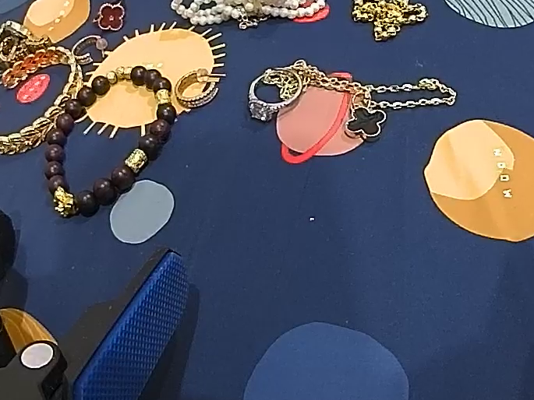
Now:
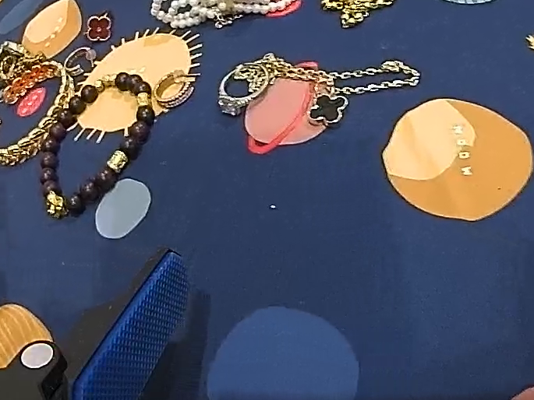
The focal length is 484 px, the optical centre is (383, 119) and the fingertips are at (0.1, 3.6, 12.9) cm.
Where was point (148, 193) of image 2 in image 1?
[170, 196]
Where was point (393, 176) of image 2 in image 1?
[435, 194]
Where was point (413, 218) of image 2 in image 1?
[457, 237]
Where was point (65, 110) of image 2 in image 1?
[74, 100]
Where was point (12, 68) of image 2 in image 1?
[13, 50]
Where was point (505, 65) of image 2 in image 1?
out of view
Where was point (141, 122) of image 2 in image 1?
[162, 121]
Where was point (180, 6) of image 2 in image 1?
[203, 2]
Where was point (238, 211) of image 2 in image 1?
[270, 220]
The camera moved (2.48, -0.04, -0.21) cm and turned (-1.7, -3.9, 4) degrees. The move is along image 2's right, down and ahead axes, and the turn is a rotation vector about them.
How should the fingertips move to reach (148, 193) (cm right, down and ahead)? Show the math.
In image 1: (170, 196)
Lens distortion: too large to triangulate
Estimated depth ~ 15.7 cm
Right of the camera ~ -8.4 cm
Down from the camera ~ 2.7 cm
From the fingertips = (right, down, depth) - fingertips = (-8.4, 2.7, 15.7) - (0.1, 3.6, 12.9) = (-8.5, -0.9, 2.8) cm
Between the fingers? no
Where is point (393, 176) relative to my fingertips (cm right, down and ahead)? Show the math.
In image 1: (435, 194)
Lens distortion: small
With the camera's turn undone = (435, 194) rotated by (1.7, 3.9, -4) degrees = (473, 175)
Shift in x = 473 - 393 = 80 px
Pixels from centre = 473 - 383 = 90 px
Depth = (focal length * move right - pixels from centre * move ahead) / shift = (484 * 2.48 - 90 * (-0.21)) / 80 = (1200.32 - (-18.9)) / 80 = 1219.22 / 80 = 15.2 cm
Right of the camera = (x - centre x) * depth / focal length = (393 - 383) * 15.2 / 484 = 0.3 cm
Down from the camera = (y - centre y) * depth / focal length = (176 - 119) * 15.2 / 484 = 1.8 cm
From the fingertips = (right, down, depth) - fingertips = (0.3, 1.8, 15.2) - (0.1, 3.6, 12.9) = (0.2, -1.8, 2.3) cm
Between the fingers? no
